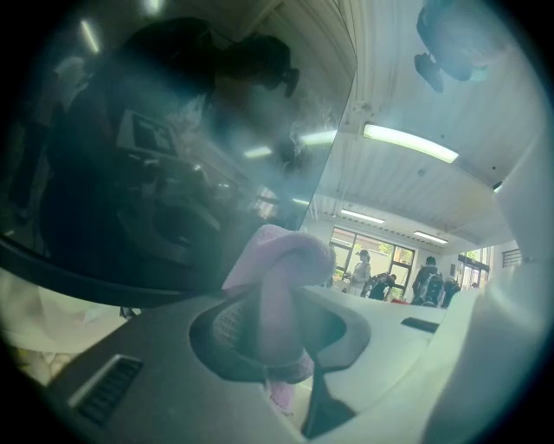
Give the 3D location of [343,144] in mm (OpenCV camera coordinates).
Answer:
(1149, -1312, 1925)

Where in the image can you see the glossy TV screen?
[156, 156]

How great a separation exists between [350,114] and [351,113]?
2.8 centimetres

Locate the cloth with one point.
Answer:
(280,285)

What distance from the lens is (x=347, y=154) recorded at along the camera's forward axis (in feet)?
6.88

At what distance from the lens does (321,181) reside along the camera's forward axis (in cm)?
331.1

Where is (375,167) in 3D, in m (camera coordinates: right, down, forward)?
(1.887, -1.009, 2.053)

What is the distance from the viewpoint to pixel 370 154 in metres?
1.85

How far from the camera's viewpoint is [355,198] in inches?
124.19

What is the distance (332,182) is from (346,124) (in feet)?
5.55

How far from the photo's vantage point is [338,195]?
133.29 inches

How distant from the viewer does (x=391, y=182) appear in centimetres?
214.7

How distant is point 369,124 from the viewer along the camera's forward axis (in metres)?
1.05

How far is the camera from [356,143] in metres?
1.79
